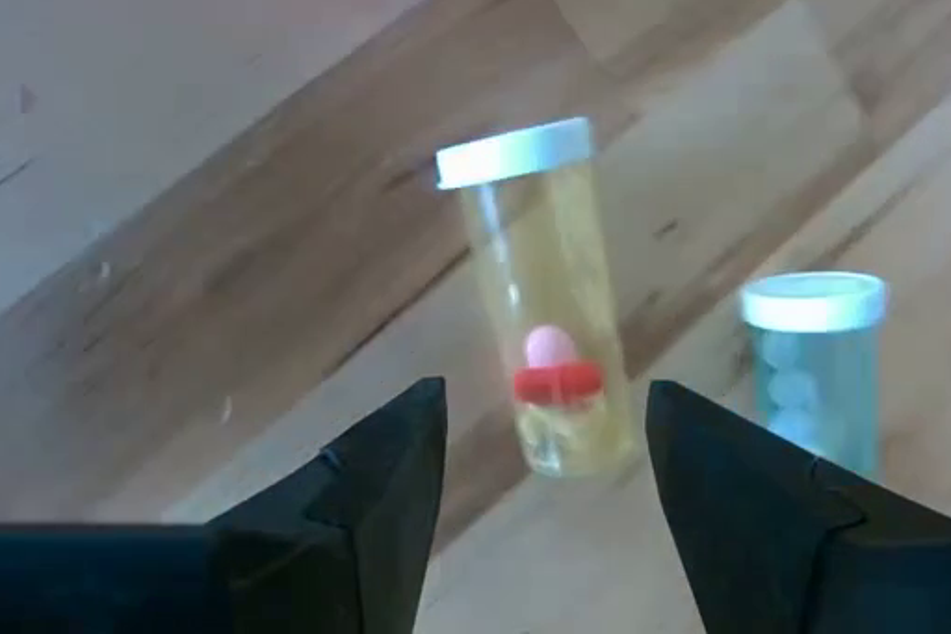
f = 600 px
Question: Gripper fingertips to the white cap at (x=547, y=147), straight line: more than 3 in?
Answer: Nope.

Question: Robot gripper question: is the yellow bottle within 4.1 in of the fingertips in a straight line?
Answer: Yep.

